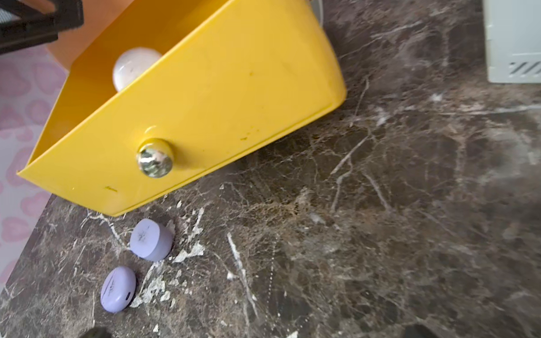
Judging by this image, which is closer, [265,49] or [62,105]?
[265,49]

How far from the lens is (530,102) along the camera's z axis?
0.215 m

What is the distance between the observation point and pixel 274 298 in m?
0.251

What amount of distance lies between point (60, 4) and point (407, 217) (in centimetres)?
25.7

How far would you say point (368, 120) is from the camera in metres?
0.279

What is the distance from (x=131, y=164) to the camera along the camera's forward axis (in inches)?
7.81

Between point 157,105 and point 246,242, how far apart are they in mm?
169

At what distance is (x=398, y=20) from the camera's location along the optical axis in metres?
0.311

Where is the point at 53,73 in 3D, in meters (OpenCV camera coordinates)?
(-0.532, -0.218, 0.704)

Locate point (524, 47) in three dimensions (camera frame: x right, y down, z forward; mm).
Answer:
(157, -71, 199)

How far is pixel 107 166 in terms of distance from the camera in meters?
0.200

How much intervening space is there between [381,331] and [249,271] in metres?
0.119

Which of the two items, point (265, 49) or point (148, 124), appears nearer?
point (265, 49)

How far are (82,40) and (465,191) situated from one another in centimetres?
31.1

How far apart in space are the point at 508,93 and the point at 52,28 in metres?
0.299

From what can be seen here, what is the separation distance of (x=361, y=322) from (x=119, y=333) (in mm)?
280

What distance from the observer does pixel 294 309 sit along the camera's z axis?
0.779ft

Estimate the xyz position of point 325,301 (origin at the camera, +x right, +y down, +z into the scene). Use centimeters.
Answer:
(4.1, 9.3, 22.8)

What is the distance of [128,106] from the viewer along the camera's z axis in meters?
0.160

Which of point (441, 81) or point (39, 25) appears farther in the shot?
point (441, 81)

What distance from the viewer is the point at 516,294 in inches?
6.91

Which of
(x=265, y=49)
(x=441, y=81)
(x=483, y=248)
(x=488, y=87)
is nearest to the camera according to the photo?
(x=265, y=49)

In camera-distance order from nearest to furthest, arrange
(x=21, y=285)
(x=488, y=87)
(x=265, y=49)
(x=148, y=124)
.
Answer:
(x=265, y=49), (x=148, y=124), (x=488, y=87), (x=21, y=285)
